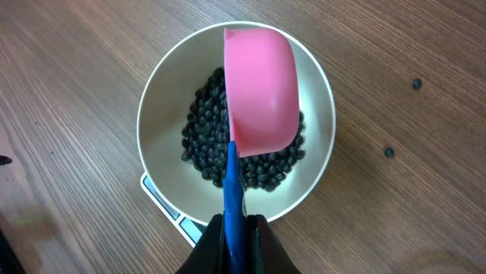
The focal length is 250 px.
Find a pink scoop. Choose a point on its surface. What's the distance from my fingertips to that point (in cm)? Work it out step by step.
Where the fingertips would meet: at (239, 227), depth ≈ 9.5 cm
Pink scoop: at (260, 72), depth ≈ 12.6 cm
Forward = object depth - fingertip depth = 12.6 - 9.5 = 3.1 cm
Right of the fingertips ≈ 1.1 cm
Down from the fingertips ≈ -6.7 cm
Total distance = √(forward² + right² + down²) = √(3.1² + 1.1² + (-6.7)²) = 7.5 cm
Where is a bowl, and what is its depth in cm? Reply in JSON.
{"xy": [184, 68], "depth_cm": 23.8}
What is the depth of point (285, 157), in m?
0.240
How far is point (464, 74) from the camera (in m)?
0.241
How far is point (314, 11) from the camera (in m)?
0.288
